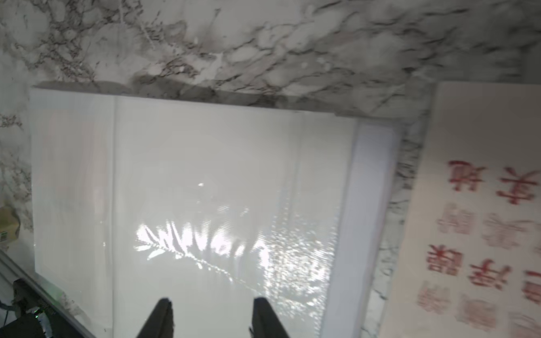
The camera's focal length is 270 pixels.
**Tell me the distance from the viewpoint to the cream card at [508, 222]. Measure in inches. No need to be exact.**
around 6 in

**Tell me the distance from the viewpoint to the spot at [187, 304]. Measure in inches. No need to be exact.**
around 9 in

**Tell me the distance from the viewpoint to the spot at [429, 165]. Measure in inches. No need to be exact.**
around 7 in

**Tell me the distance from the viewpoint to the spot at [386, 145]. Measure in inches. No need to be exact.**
around 7 in

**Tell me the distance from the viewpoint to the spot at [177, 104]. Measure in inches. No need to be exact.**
around 8 in

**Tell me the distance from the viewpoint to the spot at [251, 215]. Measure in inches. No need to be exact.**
around 8 in

